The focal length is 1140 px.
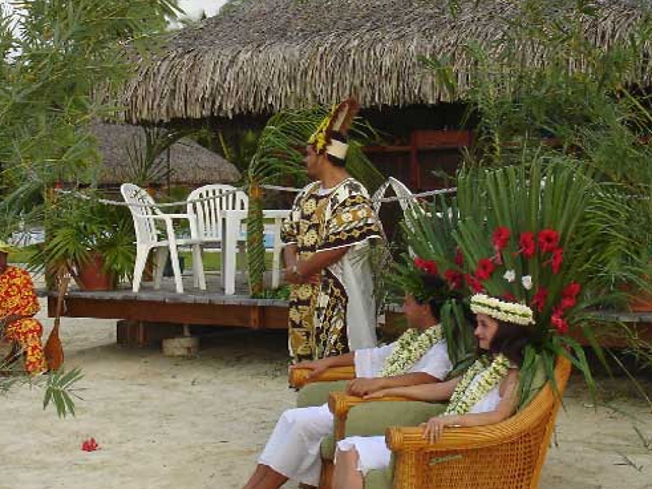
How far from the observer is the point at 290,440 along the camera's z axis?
4.63 meters

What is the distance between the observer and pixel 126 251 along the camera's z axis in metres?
9.27

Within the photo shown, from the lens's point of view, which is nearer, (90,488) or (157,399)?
(90,488)

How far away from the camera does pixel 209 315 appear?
8752 mm

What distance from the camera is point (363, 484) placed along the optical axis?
407cm

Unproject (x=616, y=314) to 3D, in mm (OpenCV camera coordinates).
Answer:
(1786, 429, 7079)

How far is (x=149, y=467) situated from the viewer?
224 inches

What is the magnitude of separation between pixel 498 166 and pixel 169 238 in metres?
4.13

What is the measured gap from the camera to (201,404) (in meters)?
7.38

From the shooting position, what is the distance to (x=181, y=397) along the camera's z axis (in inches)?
300

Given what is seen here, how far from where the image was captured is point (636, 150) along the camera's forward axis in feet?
12.9

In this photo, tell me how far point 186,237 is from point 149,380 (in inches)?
63.4

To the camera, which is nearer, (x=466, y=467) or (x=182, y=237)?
(x=466, y=467)

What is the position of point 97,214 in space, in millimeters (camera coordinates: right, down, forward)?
(-1858, -243, 9249)

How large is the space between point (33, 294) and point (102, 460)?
2.67 meters

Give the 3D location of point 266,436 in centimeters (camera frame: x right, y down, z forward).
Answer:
(-34, 109, 646)

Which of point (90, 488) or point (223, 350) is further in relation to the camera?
point (223, 350)

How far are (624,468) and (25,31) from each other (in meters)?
3.80

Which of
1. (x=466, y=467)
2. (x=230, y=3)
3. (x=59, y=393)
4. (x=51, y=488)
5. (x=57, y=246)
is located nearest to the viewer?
(x=59, y=393)

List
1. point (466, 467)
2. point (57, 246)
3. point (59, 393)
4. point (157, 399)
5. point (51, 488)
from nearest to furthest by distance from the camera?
point (59, 393) < point (466, 467) < point (51, 488) < point (157, 399) < point (57, 246)

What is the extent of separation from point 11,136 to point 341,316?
2.77m

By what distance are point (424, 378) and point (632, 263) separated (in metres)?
0.97

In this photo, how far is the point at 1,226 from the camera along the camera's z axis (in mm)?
3001
